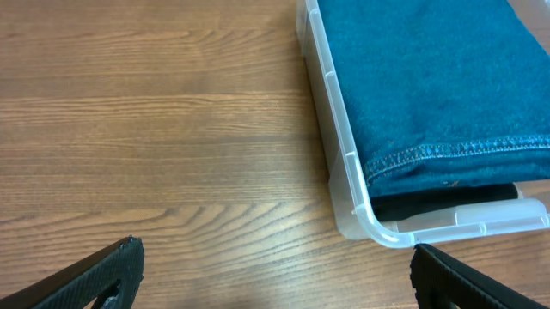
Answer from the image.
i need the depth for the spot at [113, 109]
About 38.0 cm
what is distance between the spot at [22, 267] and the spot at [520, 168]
About 50.3 cm
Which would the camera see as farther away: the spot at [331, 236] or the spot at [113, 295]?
The spot at [331, 236]
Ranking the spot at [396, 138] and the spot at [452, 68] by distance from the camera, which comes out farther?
The spot at [452, 68]
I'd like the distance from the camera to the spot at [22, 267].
About 29.9 cm
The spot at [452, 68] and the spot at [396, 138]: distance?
About 11.5 cm
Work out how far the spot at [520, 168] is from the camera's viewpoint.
About 24.1 cm
